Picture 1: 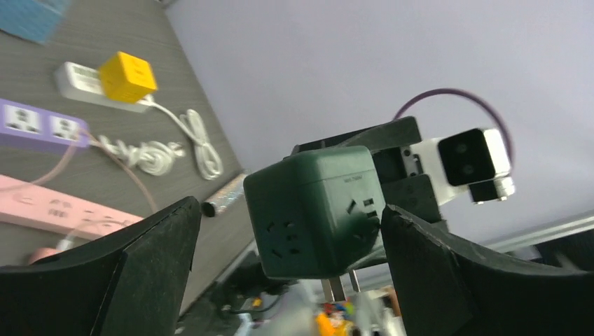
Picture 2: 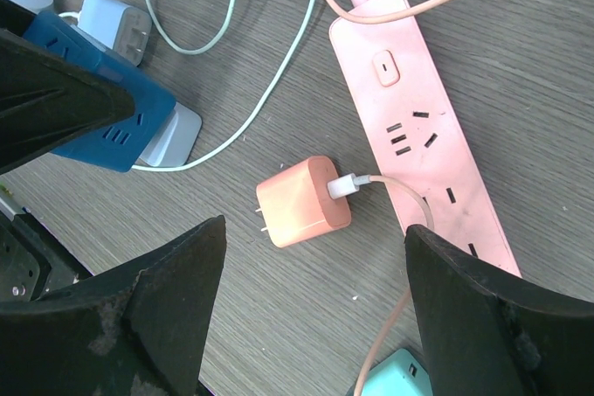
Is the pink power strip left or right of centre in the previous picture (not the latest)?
left
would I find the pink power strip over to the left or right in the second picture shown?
right
